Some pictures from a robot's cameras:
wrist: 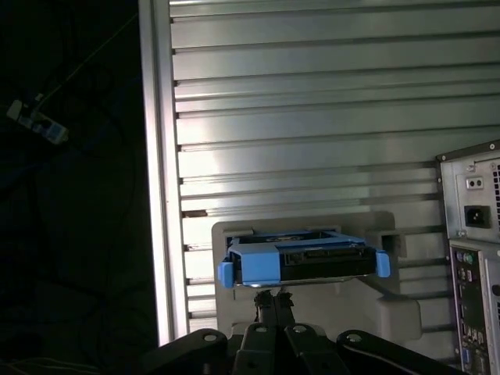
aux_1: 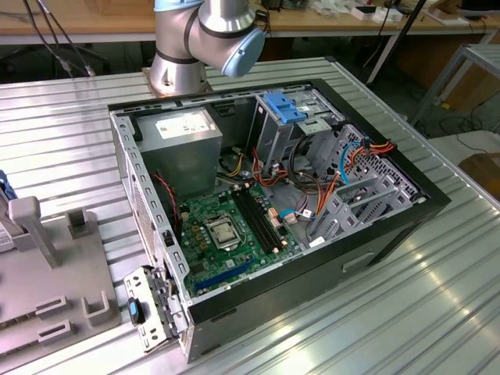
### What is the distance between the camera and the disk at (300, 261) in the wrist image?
21.4 centimetres.

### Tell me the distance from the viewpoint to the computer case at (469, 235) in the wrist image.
34.8 centimetres.

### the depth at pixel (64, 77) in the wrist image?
118.8 centimetres.

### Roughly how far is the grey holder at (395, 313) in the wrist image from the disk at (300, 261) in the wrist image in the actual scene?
8.2 centimetres.

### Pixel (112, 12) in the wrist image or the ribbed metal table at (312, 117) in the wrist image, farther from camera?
Pixel (112, 12) in the wrist image.

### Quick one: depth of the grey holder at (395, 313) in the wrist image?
22.4 centimetres.

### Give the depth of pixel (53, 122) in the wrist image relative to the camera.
116.1 centimetres.

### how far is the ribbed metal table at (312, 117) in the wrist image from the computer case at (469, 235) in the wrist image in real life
22.5 centimetres.

